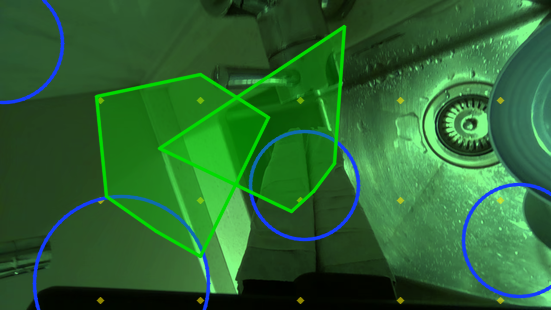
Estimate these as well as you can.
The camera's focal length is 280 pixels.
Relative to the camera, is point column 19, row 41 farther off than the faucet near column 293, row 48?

yes

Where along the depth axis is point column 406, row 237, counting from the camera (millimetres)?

470 mm

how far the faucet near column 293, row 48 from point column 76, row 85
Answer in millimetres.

406 mm

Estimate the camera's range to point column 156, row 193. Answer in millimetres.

517 mm

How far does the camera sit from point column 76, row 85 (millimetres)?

424 mm

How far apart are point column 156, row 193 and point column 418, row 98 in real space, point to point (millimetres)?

468 mm

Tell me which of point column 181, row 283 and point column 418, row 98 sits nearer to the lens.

point column 418, row 98

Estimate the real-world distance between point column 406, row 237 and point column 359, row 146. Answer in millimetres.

173 mm

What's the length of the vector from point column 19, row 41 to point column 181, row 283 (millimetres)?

445 mm

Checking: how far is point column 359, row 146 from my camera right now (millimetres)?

485 mm

